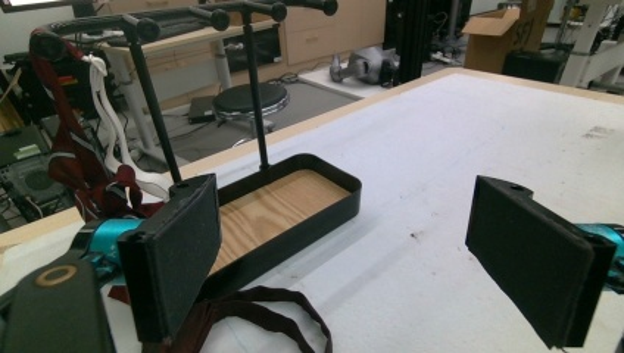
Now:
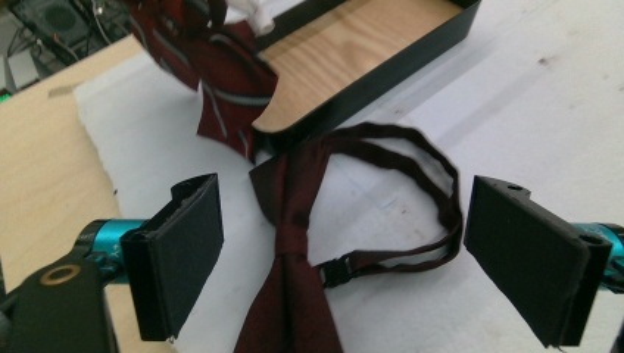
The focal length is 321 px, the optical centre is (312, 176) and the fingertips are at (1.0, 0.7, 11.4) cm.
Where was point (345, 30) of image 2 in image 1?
[260, 207]
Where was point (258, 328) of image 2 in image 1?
out of view
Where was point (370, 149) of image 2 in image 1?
[261, 312]
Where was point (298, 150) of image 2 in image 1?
[193, 313]
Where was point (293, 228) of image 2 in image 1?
out of view
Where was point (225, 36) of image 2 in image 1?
[135, 215]
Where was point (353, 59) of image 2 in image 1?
[262, 231]
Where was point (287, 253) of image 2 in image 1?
out of view
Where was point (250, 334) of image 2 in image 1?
out of view
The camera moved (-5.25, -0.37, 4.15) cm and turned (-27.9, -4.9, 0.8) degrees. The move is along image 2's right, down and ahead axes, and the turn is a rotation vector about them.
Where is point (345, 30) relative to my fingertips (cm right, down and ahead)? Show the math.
Same point in image 1: (260, 207)
Lens distortion: small
Corrected for the turn = (260, 207) rotated by (27.9, 4.9, -0.8) degrees = (285, 45)
Disparity in x = 285 - 345 = -60 px
Pixels from centre = 285 - 312 = -27 px
Depth = (focal length * move right - pixels from centre * move ahead) / disparity = (321 * (-5.25) - (-27) * 4.15) / (-60) = (-1685.25 - (-112.05)) / (-60) = -1573.2 / (-60) = 26.2 cm
Right of the camera = (x - centre x) * depth / focal length = (345 - 312) * 26.2 / 321 = 2.7 cm
Down from the camera = (y - centre y) * depth / focal length = (30 - 176) * 26.2 / 321 = -11.9 cm
From the fingertips = (right, down, depth) - fingertips = (2.7, -11.9, 26.2) - (1.0, 0.7, 11.4) = (1.7, -12.6, 14.8) cm
Between the fingers? no
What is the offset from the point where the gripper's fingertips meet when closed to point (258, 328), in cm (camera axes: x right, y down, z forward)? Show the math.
Same point in image 1: out of view, so can't triangulate
Estimated depth ≈ 14.8 cm
Right of the camera = (x - centre x) * depth / focal length = (258 - 312) * 14.8 / 321 = -2.5 cm
Down from the camera = (y - centre y) * depth / focal length = (328 - 176) * 14.8 / 321 = 7.0 cm
From the fingertips = (right, down, depth) - fingertips = (-2.5, 7.0, 14.8) - (1.0, 0.7, 11.4) = (-3.5, 6.3, 3.4) cm
Between the fingers? no
